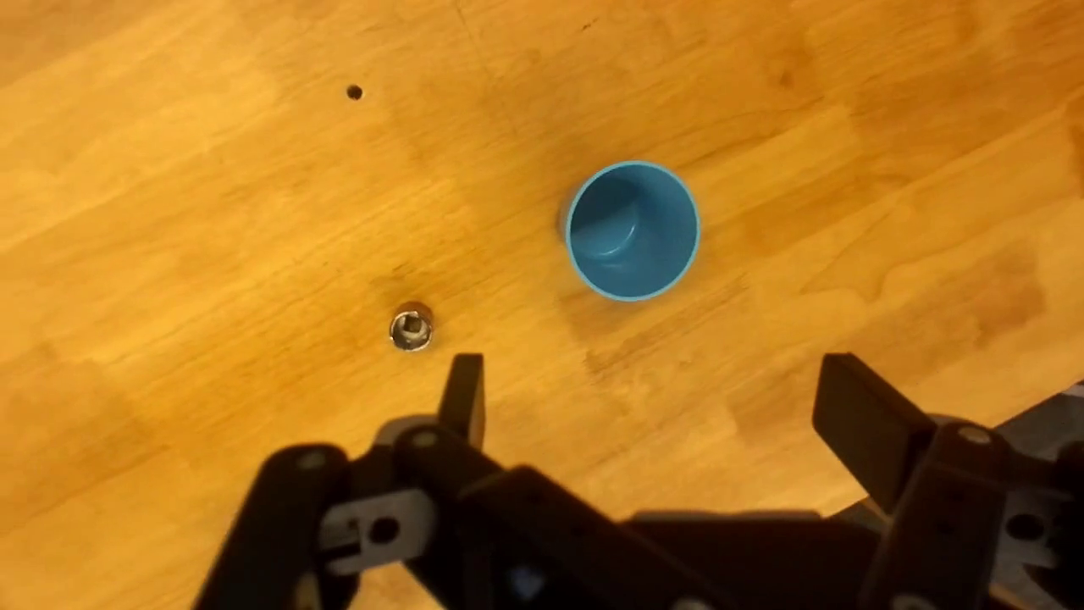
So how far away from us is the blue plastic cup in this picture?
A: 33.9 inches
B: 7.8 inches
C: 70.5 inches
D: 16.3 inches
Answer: D
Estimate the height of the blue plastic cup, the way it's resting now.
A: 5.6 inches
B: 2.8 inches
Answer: B
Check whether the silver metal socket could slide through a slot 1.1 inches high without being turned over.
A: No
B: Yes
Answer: B
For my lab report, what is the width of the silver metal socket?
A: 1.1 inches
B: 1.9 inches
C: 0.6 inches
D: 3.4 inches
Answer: A
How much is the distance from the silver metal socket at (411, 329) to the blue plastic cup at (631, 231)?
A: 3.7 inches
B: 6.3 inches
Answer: B
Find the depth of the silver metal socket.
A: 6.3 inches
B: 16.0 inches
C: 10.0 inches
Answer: B
